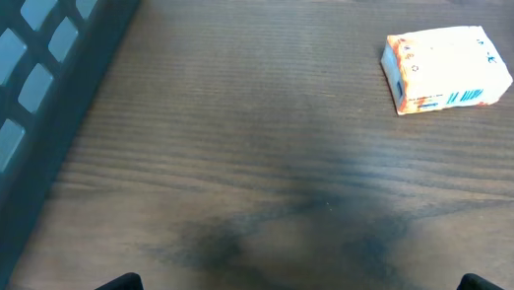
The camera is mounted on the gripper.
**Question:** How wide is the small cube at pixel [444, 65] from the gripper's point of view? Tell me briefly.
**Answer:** Probably around 7.6 centimeters.

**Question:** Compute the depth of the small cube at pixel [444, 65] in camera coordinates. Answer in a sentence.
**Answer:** The camera is 20.9 centimeters from the small cube at pixel [444, 65].

